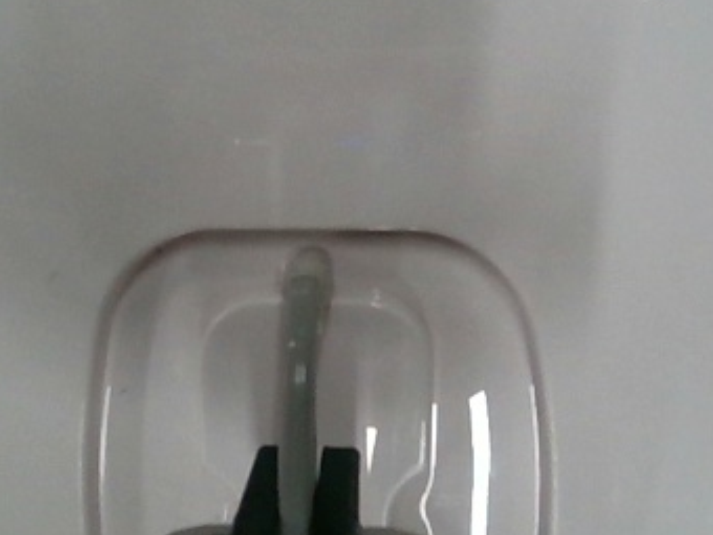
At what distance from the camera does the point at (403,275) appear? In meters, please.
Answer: 0.162
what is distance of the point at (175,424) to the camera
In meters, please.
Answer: 0.171
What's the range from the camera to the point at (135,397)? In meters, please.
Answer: 0.171
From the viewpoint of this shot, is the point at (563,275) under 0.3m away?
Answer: yep
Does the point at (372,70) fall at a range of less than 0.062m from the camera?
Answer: nope
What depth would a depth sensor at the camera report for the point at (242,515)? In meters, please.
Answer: 0.137
